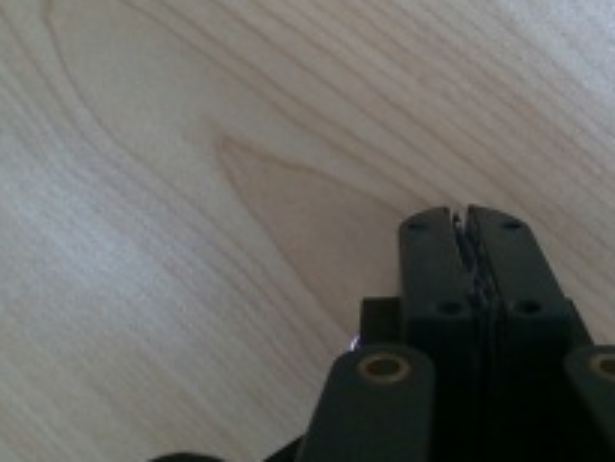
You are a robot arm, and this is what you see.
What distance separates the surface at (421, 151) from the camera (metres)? Around 0.112 m.
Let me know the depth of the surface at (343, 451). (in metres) Around 0.060 m.
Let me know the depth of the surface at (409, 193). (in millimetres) Around 114 mm.
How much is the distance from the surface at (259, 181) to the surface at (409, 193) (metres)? Around 0.028 m.
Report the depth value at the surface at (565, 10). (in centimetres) Around 10.3 cm.
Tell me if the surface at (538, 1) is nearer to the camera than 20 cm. Yep.
